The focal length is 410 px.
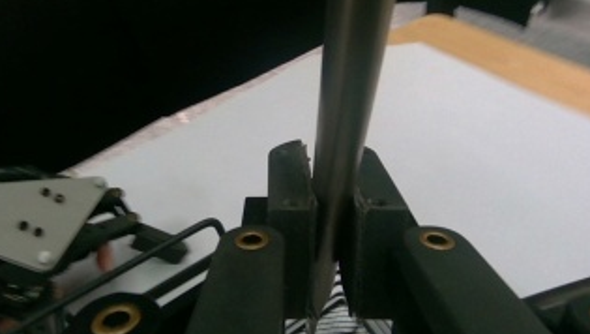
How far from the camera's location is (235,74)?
1.26 m

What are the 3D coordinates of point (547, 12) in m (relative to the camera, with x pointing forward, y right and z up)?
(1.694, 1.056, 0.647)

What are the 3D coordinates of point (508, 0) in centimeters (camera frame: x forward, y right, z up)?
(127.2, 67.1, 52.2)

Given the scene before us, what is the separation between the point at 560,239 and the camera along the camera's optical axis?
27.6 cm

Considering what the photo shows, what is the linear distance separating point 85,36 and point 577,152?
1035 mm

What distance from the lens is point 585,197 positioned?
295 mm

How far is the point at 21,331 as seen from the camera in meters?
0.21

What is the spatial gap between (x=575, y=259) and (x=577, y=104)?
0.644 feet

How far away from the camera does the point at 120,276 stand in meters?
0.32

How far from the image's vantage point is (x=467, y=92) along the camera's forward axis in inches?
15.68

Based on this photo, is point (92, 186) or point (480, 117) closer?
point (92, 186)

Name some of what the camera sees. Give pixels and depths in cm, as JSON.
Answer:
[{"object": "handle", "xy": [356, 47], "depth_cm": 6.3}]

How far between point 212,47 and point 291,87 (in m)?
0.80

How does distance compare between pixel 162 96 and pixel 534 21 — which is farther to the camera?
pixel 534 21

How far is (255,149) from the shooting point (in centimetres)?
39.0

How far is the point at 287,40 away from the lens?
51.99 inches

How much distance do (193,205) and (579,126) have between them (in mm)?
333

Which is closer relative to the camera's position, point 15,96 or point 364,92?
point 364,92
